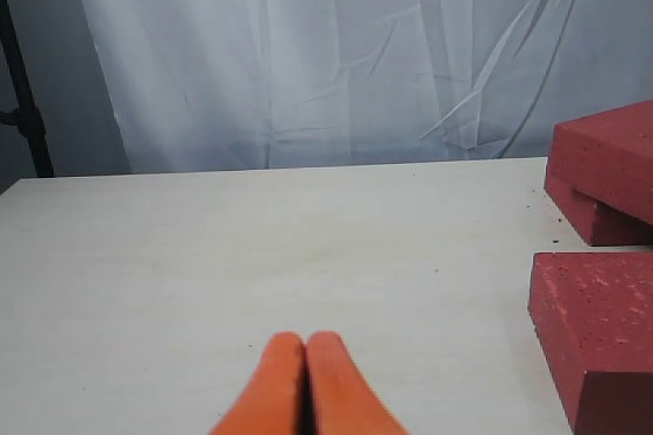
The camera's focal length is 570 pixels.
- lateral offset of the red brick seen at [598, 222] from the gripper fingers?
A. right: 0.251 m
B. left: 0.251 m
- A
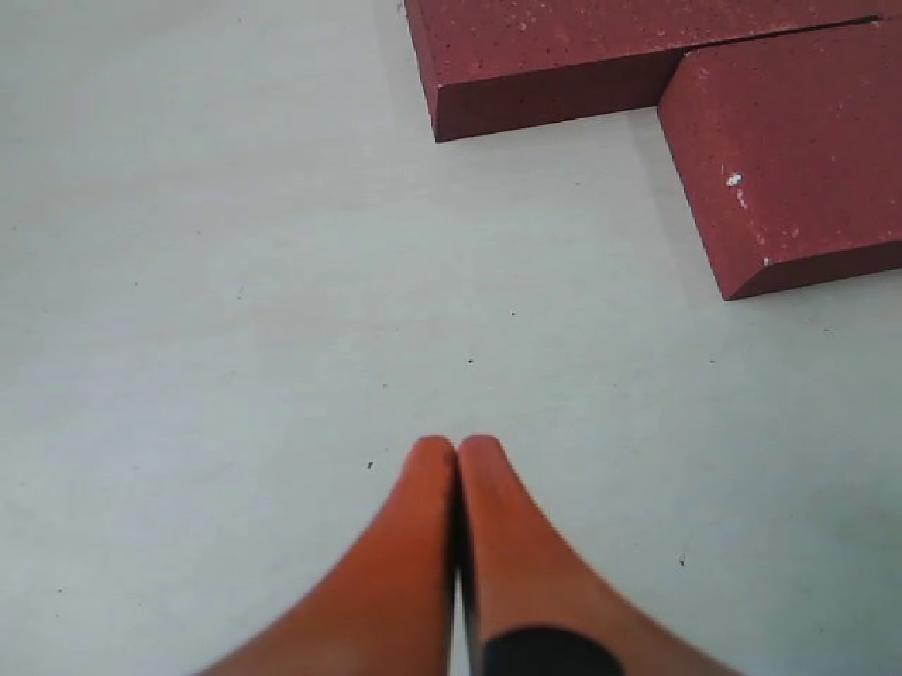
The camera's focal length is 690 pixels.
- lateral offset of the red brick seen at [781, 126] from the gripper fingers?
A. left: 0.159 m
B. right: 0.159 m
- B
